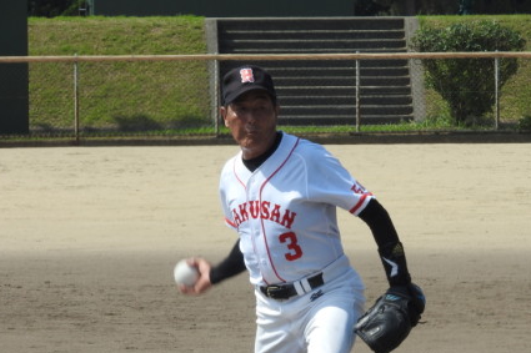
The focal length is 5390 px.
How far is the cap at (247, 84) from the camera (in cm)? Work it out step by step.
Opposite edges: (220, 88), (275, 88)
True size ≈ 18.0 cm
Apparent size = 275 - 220 = 55 px
Distance = focal length * true size / apparent size = 5390 * 18.0 / 55 = 1764.0 cm
